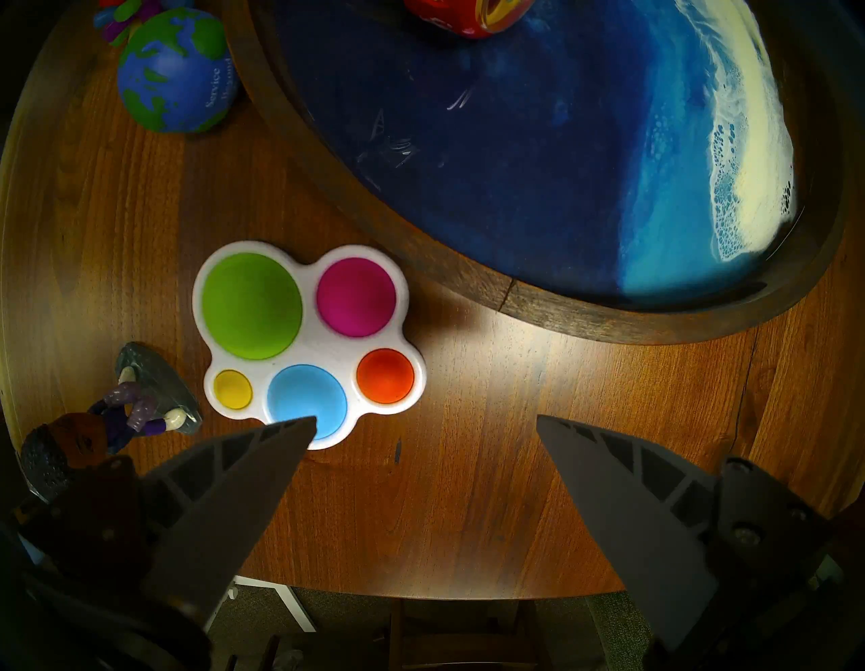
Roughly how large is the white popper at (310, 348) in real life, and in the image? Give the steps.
True span ≈ 11.0 cm
Opposite edges: (298, 263), (325, 448)
Apparent span = √((325 − 298)² + (448 − 263)²) = 187 px
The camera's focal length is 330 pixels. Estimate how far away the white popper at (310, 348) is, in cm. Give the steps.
Distance = focal length × true span ÷ apparent span = 330 × 11.0 ÷ 187 = 19.4 cm
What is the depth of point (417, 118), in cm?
15.5
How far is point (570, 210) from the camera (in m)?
0.16
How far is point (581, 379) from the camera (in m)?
0.20
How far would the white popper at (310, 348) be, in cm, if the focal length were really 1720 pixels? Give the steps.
Distance = focal length × true span ÷ apparent span = 1720 × 11.0 ÷ 187 = 101.2 cm
